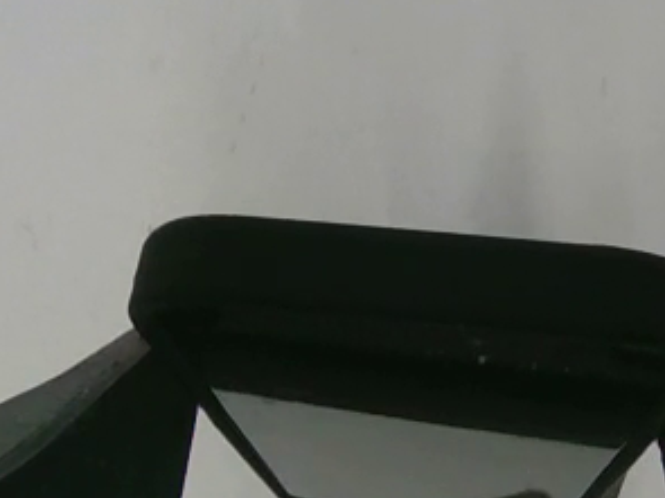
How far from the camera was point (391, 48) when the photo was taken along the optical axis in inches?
16.51

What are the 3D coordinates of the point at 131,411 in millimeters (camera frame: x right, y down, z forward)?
(-25, 21, 116)

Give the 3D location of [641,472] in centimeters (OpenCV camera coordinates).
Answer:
(12.8, 9.3, 35.5)

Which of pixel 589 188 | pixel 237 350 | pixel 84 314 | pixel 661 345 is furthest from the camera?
pixel 84 314

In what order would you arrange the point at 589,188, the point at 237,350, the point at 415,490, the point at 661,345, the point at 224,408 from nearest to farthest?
the point at 661,345
the point at 237,350
the point at 224,408
the point at 415,490
the point at 589,188

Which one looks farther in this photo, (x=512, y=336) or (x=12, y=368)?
(x=12, y=368)

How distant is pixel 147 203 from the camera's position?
1.467 ft

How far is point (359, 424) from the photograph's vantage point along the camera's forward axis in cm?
14.5

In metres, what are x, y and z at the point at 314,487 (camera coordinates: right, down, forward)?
(-0.004, 0.054, 0.202)

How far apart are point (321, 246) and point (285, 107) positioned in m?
0.332

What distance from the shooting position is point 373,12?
42.5 centimetres

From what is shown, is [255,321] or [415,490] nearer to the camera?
[255,321]

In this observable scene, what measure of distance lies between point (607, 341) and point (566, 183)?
0.296 metres

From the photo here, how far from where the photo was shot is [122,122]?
0.460 m

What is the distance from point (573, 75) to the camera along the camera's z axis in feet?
1.276

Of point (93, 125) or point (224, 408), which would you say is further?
point (93, 125)

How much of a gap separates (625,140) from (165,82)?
230 millimetres

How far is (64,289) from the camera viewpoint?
1.492 ft

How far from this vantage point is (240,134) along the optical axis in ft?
1.436

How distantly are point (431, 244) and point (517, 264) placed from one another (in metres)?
0.011

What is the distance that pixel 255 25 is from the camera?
44.4cm

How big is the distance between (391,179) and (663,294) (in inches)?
12.29

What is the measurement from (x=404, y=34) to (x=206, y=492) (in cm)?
23.2
